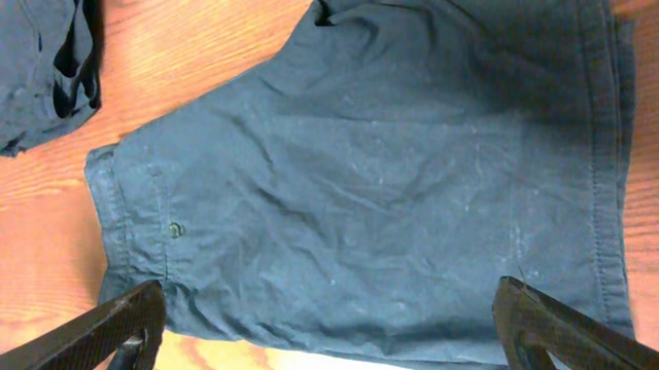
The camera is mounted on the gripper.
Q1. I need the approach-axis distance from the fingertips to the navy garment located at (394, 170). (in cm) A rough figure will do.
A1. 18

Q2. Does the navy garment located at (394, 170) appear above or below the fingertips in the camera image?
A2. above

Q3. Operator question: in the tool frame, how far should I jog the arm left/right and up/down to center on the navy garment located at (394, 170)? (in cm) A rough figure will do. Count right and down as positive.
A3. [+5, +3]

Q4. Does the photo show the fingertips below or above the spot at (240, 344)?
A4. above

